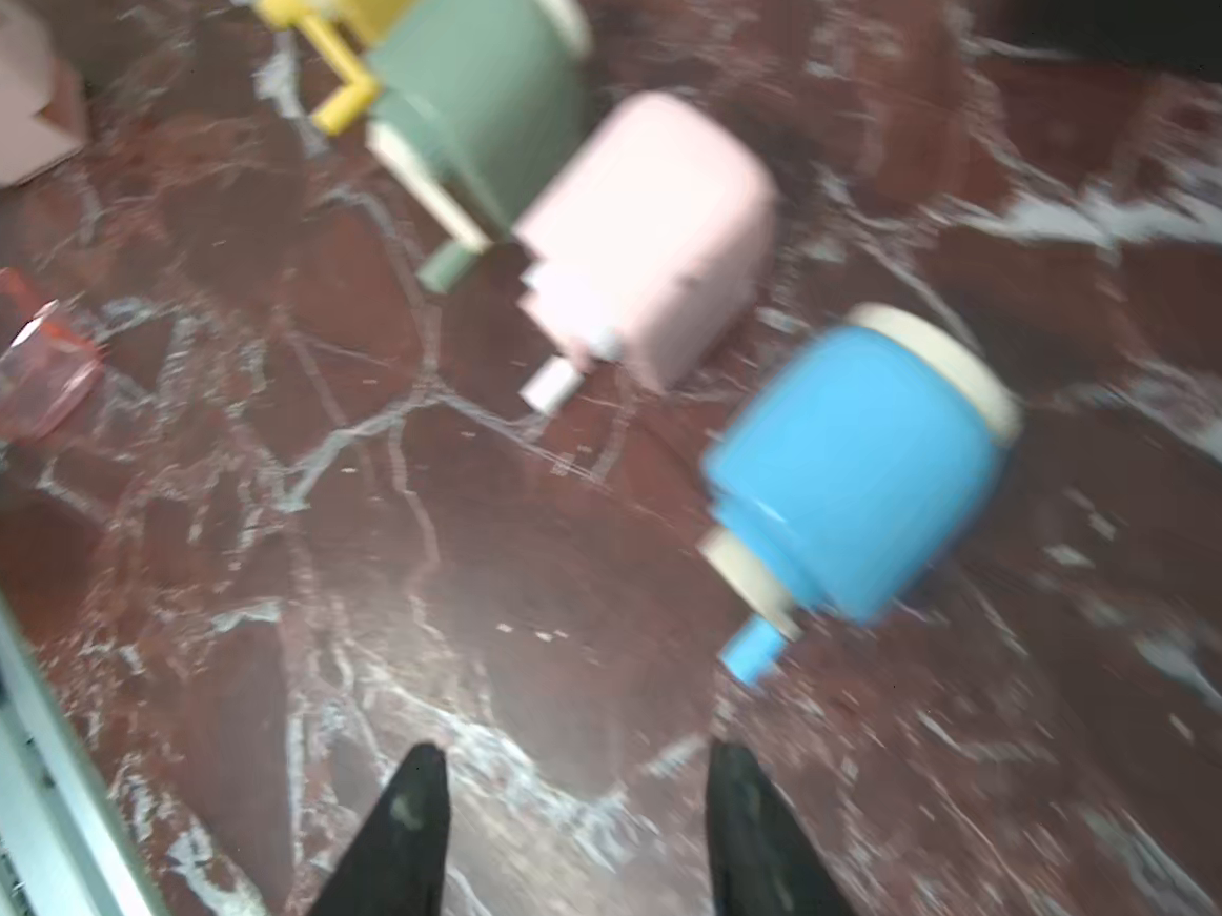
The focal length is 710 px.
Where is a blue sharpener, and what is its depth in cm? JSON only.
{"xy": [856, 464], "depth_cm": 17.3}
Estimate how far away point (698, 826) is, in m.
0.235
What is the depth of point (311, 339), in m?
0.319
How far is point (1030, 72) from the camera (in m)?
0.272
